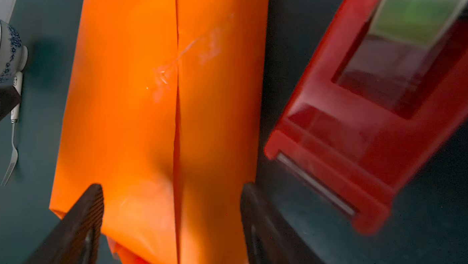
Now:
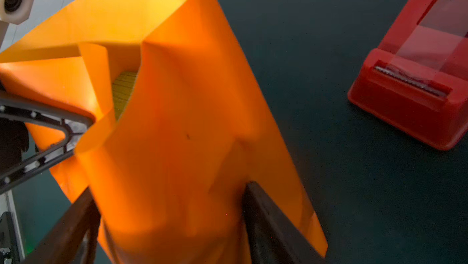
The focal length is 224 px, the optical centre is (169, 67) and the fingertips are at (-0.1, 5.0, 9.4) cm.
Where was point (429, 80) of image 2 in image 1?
[335, 193]
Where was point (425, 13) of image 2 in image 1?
[343, 66]
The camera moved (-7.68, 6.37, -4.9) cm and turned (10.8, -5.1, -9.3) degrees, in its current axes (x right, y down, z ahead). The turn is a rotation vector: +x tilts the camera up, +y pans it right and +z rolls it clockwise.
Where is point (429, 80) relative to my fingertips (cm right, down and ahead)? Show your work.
In image 1: (335, 193)
Lens distortion: small
Without the rotation = (335, 193) rotated by (-10.8, 5.1, 9.3) degrees = (366, 305)
Shift in y = 305 - 80 = 225 px
Pixels from centre = 305 - 67 = 238 px
Depth = (focal length × move down - pixels from centre × move ahead) / shift = (224 × 6.37 - 238 × (-4.9)) / 225 = (1426.88 - (-1166.2)) / 225 = 2593.08 / 225 = 11.5 cm
Right of the camera = (x - centre x) × depth / focal length = (429 - 169) × 11.5 / 224 = 13.3 cm
Down from the camera = (y - centre y) × depth / focal length = (80 - 67) × 11.5 / 224 = 0.7 cm
Offset = (right, down, depth) - fingertips = (13.3, 0.7, 11.5) - (-0.1, 5.0, 9.4) = (13.4, -4.3, 2.1) cm
Between the fingers? no
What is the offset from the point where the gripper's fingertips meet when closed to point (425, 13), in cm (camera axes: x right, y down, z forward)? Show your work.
In image 1: (343, 66)
Lens distortion: small
Without the rotation = (343, 66) rotated by (-10.8, 5.1, 9.3) degrees = (378, 144)
Shift in y = 144 - 13 = 131 px
Pixels from centre = 144 - 67 = 77 px
Depth = (focal length × move down - pixels from centre × move ahead) / shift = (224 × 6.37 - 77 × (-4.9)) / 131 = (1426.88 - (-377.3)) / 131 = 1804.18 / 131 = 13.8 cm
Right of the camera ≈ 15.8 cm
Down from the camera ≈ -3.1 cm
Offset = (right, down, depth) - fingertips = (15.8, -3.1, 13.8) - (-0.1, 5.0, 9.4) = (15.9, -8.1, 4.4) cm
Between the fingers? no
